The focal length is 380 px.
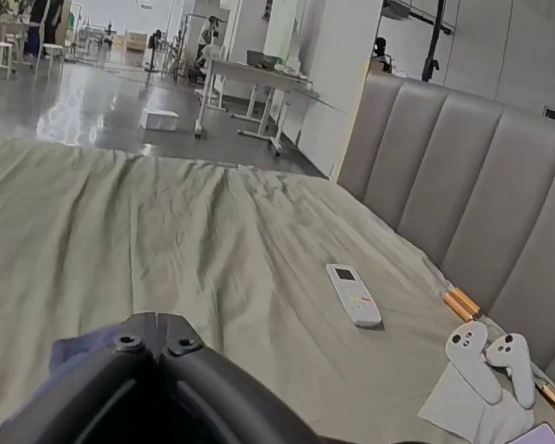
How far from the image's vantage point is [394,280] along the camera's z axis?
0.679 metres

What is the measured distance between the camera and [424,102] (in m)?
0.824

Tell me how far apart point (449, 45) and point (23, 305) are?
999.3cm

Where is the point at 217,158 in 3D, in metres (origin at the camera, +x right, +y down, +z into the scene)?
(-0.450, -0.479, 2.796)

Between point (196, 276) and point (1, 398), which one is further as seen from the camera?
point (196, 276)

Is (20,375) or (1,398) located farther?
(20,375)

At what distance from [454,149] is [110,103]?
3.722 meters

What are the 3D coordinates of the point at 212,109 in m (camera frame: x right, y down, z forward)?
(-0.838, -1.499, 4.786)

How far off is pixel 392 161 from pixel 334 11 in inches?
109.08

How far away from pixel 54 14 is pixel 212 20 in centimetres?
275.2

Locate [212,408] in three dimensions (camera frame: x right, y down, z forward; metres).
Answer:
(-0.011, 0.040, 0.074)

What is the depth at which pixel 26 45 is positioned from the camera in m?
4.393

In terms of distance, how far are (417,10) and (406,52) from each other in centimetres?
118.8

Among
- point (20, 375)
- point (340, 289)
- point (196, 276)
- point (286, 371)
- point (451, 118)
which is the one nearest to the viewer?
point (20, 375)

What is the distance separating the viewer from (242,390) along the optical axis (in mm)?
78

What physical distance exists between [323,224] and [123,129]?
8.506ft

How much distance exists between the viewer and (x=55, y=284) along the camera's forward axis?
1.263 feet

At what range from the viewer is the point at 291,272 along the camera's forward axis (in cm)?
60.1

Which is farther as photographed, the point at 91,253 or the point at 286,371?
the point at 91,253

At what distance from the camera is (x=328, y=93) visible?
10.048ft

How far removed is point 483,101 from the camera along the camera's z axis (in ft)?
2.285

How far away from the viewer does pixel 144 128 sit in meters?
3.034

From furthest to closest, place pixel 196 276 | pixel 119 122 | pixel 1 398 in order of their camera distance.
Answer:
1. pixel 119 122
2. pixel 196 276
3. pixel 1 398
